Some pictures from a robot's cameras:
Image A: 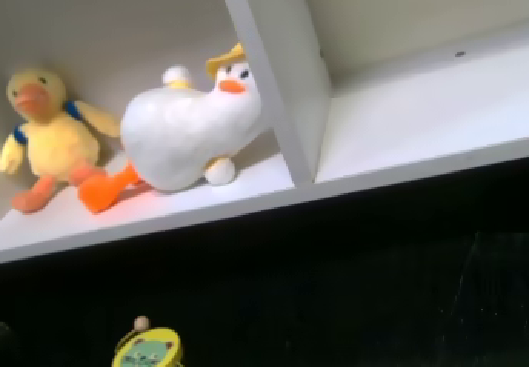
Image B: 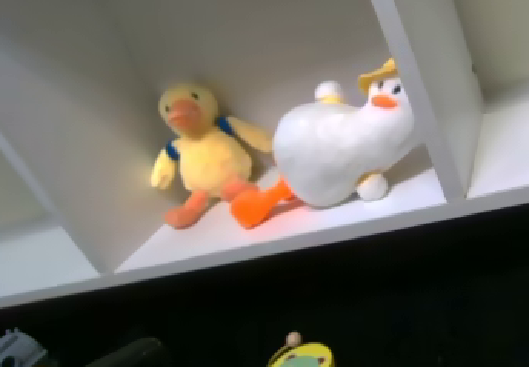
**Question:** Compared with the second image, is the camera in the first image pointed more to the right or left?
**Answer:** right

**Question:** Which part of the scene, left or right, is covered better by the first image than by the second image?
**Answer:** right

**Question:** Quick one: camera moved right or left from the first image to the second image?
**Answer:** left

